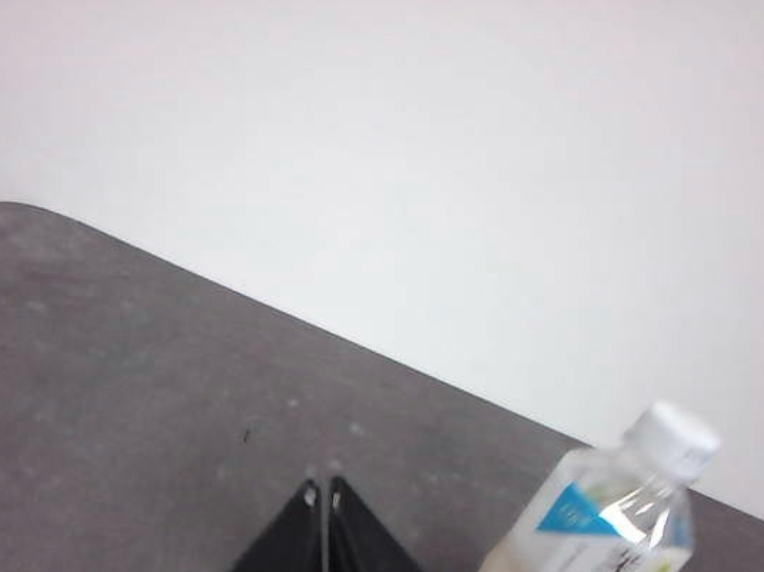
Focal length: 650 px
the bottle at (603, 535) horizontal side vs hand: Right
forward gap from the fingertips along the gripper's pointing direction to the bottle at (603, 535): 0.12 meters
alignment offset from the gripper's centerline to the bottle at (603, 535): 0.11 meters right, 0.10 meters down
